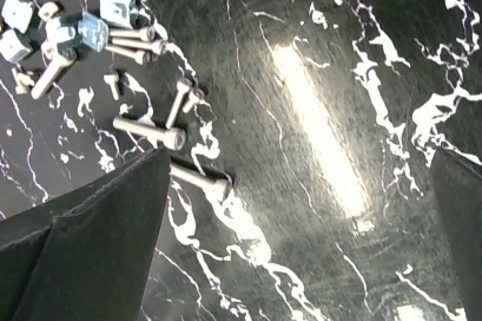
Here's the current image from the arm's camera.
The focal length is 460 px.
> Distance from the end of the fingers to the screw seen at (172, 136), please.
Distance is 146mm.
